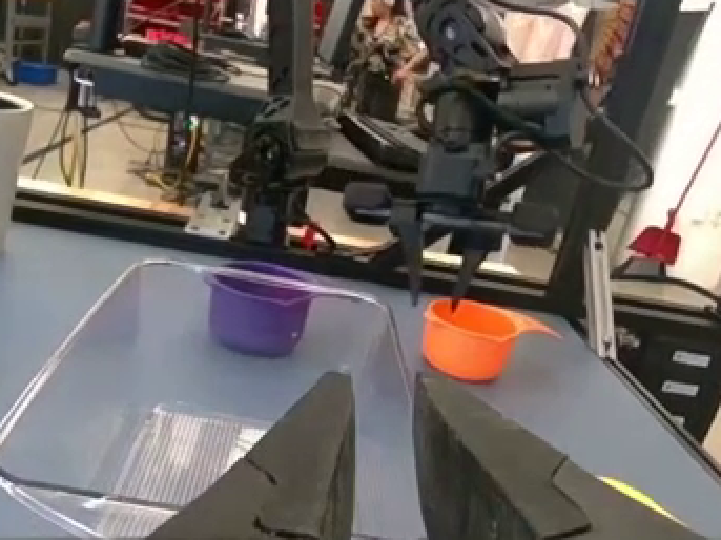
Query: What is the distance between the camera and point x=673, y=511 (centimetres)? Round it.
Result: Maybe 46 centimetres.
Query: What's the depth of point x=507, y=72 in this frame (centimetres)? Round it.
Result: 59 centimetres from the camera.
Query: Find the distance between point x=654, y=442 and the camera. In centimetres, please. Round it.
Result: Approximately 56 centimetres.
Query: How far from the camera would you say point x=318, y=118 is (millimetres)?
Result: Looks like 726 millimetres.
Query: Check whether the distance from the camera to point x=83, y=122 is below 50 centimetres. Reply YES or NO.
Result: NO
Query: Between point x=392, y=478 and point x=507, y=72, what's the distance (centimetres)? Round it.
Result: About 36 centimetres apart.
